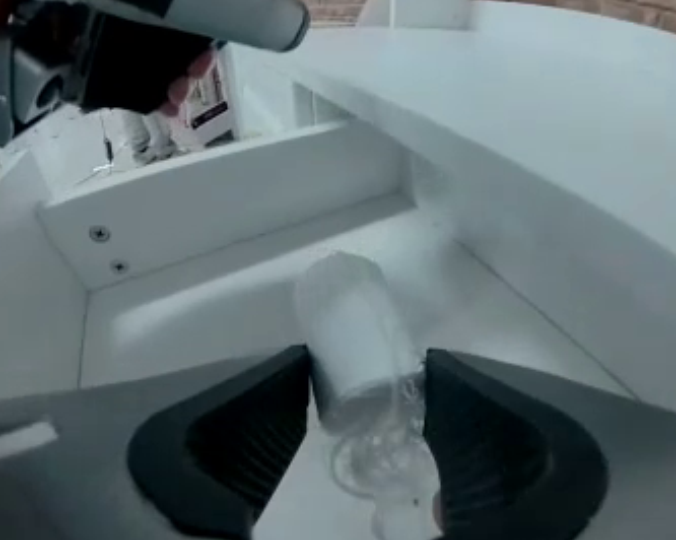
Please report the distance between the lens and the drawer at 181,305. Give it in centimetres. About 20.6 cm
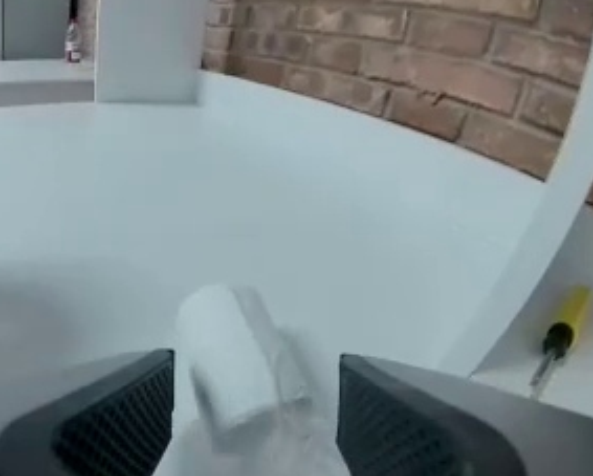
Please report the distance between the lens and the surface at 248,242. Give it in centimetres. About 23.2 cm
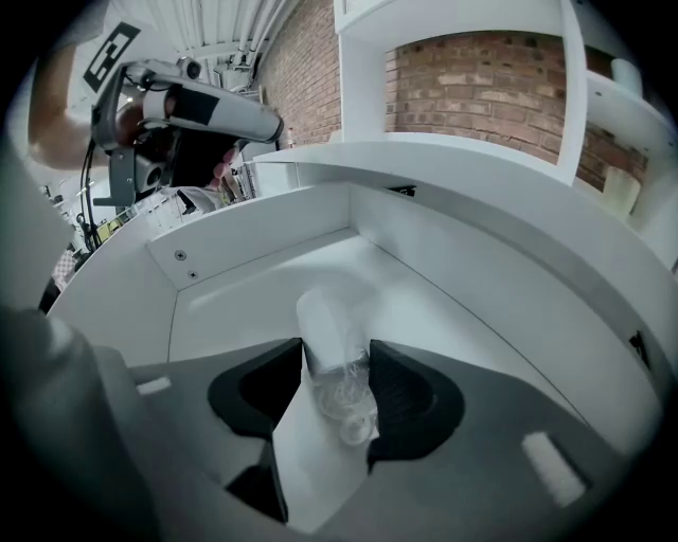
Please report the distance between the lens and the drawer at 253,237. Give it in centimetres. About 19.2 cm
